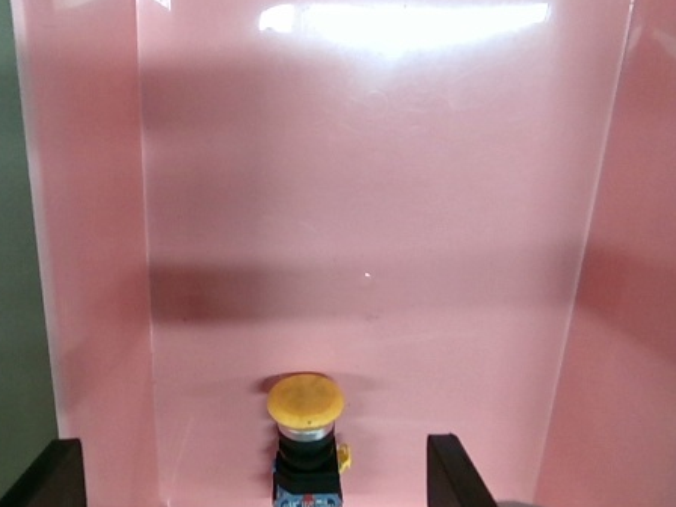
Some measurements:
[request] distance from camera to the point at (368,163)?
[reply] Maybe 277mm.
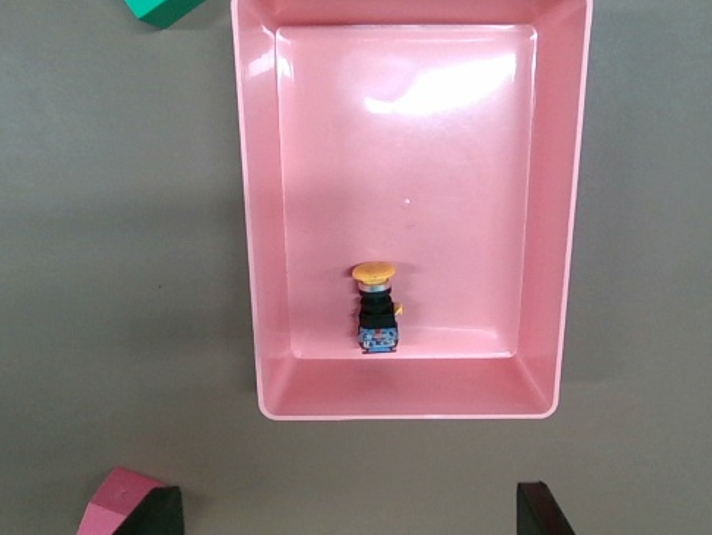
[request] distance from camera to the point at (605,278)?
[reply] Maybe 522mm.
